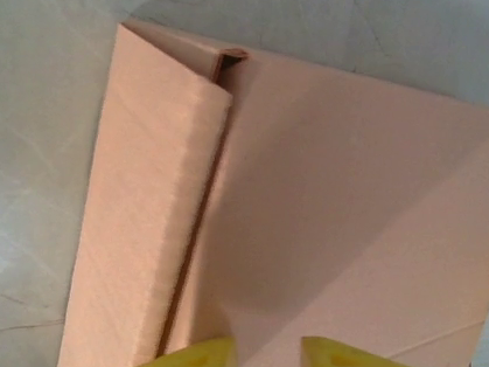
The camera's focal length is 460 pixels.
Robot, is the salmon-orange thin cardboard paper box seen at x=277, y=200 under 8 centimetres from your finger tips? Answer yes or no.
yes
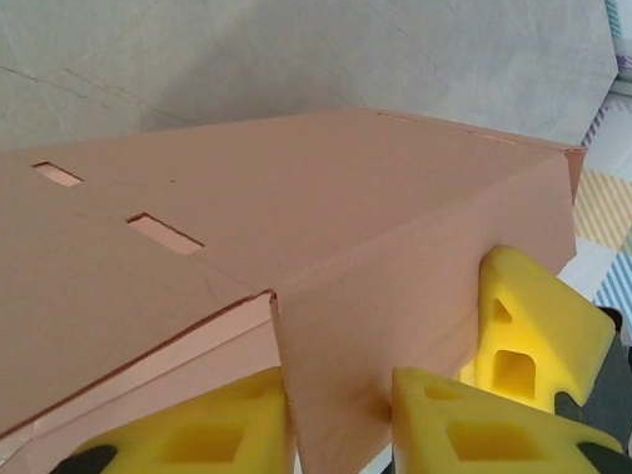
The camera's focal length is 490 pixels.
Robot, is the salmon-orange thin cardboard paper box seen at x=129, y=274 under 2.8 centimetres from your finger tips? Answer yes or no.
no
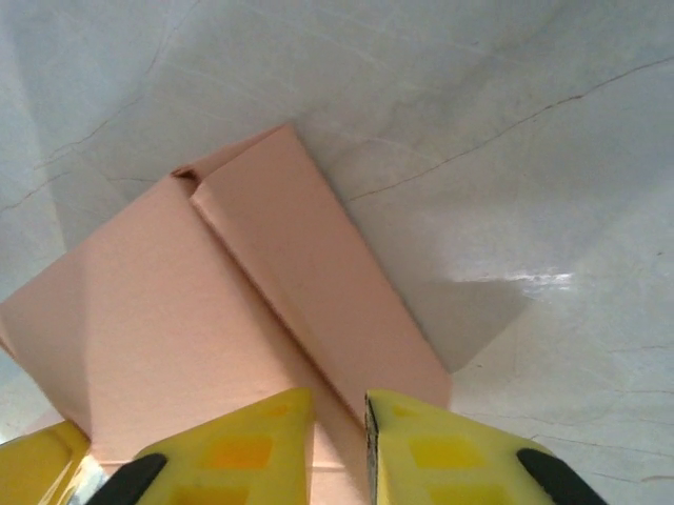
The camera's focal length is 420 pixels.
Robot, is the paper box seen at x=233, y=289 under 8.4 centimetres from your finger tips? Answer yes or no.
yes
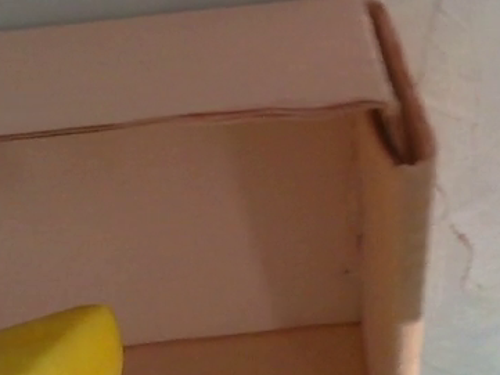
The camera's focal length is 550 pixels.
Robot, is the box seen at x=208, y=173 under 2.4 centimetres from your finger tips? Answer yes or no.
no
